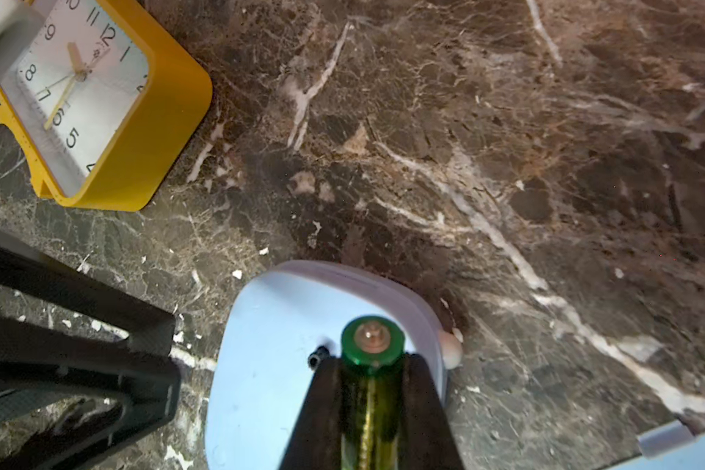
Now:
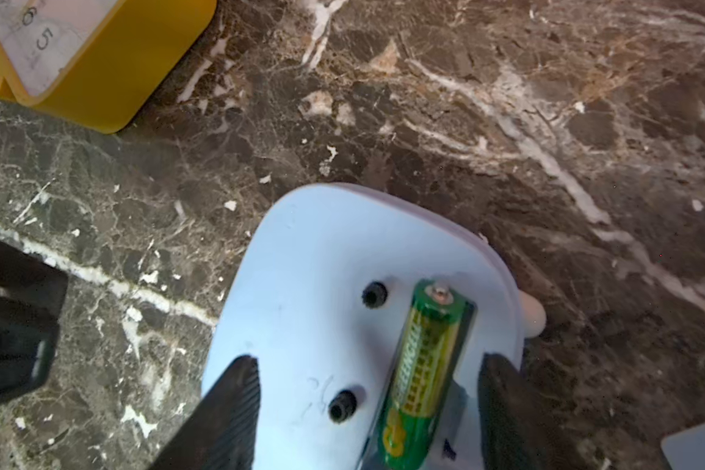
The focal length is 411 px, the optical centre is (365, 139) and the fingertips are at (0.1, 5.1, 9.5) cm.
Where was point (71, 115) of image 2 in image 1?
[100, 204]
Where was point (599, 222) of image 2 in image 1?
[538, 288]
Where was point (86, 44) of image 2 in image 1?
[109, 147]
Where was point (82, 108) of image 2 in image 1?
[109, 197]
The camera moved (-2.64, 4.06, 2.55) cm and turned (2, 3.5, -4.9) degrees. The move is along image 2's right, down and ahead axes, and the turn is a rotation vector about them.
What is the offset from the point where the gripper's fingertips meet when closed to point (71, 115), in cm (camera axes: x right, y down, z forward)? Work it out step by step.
Same point in image 1: (100, 204)
Lens distortion: small, but non-square pixels can throw off triangulation
Depth ≈ 19.7 cm
Right of the camera = (x − centre x) × depth ÷ focal length = (71 − 365) × 19.7 ÷ 411 = -14.1 cm
Down from the camera = (y − centre y) × depth ÷ focal length = (115 − 139) × 19.7 ÷ 411 = -1.2 cm
Offset = (right, down, depth) − fingertips = (-14.1, -1.2, 19.7) − (0.1, 5.1, 9.5) = (-14.2, -6.3, 10.2) cm
Is that point where the fingertips would close? no
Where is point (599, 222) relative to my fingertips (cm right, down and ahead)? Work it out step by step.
Same point in image 1: (538, 288)
Lens distortion: small
Without the rotation = (538, 288) rotated by (-2, -3.5, 4.9) degrees = (498, 314)
Parallax in x = 498 − 599 = -101 px
Pixels from centre = 498 − 365 = 133 px
Depth = (focal length × move right − pixels from centre × move ahead) ÷ parallax = (411 × (-2.64) − 133 × 2.55) ÷ (-101) = (-1085.04 − 339.15) ÷ (-101) = -1424.19 ÷ (-101) = 14.1 cm
Right of the camera ≈ 8.0 cm
Down from the camera ≈ 2.7 cm
Offset = (right, down, depth) − fingertips = (8.0, 2.7, 14.1) − (0.1, 5.1, 9.5) = (7.9, -2.4, 4.6) cm
Is that point where the fingertips would close? no
